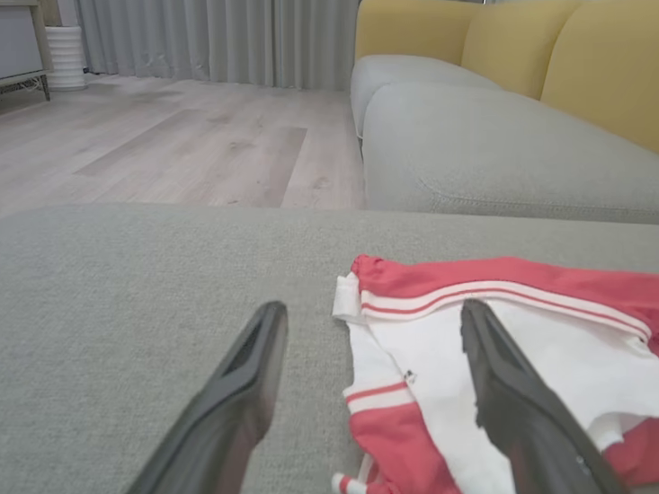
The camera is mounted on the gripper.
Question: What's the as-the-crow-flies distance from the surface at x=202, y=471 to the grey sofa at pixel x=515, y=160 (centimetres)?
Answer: About 69.7 centimetres, straight-line.

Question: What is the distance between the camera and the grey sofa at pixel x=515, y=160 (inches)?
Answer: Looks like 26.2 inches.

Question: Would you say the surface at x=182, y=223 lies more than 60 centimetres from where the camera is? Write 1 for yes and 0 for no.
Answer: 0

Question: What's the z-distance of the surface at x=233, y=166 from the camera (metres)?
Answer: Maybe 1.719 metres.

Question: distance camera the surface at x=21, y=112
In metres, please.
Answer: I'd say 2.295 metres.

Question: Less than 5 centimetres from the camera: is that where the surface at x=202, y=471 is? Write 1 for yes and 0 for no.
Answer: 0

